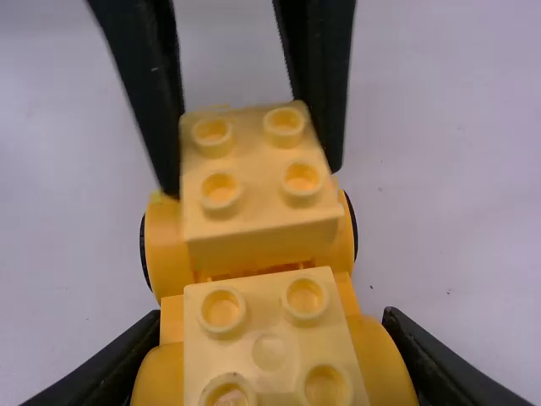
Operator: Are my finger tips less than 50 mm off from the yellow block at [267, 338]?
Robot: Yes
